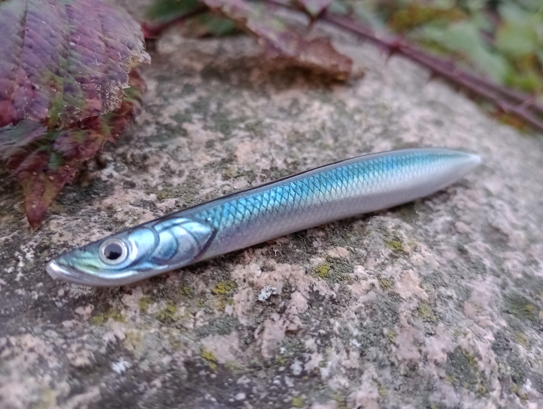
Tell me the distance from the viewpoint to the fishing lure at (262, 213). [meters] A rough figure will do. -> I'd say 0.14 meters.
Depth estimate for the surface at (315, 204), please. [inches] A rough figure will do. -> I'd estimate 6 inches.
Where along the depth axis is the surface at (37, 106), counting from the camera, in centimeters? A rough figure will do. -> 12 centimeters.
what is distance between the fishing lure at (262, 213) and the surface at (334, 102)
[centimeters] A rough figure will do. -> Roughly 8 centimeters in a straight line.
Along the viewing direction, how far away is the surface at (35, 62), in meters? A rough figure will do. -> Around 0.12 meters.
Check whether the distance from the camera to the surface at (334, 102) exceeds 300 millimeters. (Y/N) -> N
